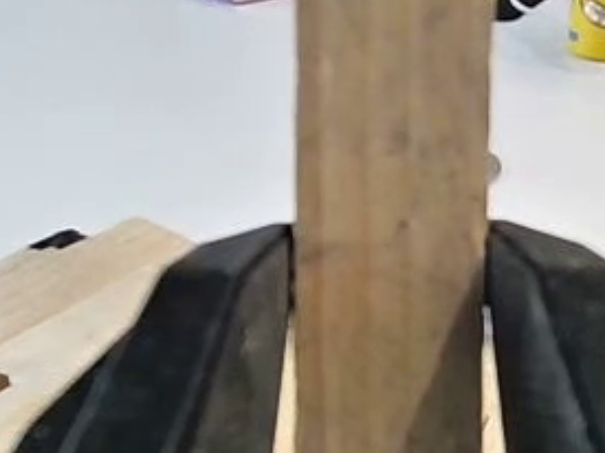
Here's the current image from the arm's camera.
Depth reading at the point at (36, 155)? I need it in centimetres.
42.1cm
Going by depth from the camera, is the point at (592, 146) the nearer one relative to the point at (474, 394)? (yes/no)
no
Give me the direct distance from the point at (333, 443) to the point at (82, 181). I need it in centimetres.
32.9cm
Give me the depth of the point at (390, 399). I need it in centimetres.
9.1cm
